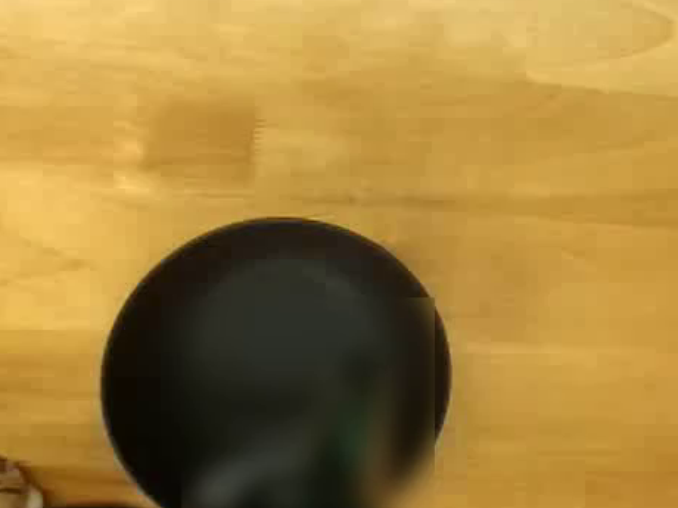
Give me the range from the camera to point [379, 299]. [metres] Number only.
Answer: 0.561
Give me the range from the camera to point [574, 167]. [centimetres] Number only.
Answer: 60.1
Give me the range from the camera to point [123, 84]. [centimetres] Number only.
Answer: 56.8
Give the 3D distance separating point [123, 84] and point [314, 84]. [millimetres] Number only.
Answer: 96
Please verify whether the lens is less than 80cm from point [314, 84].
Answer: Yes.
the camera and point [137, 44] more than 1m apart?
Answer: No.
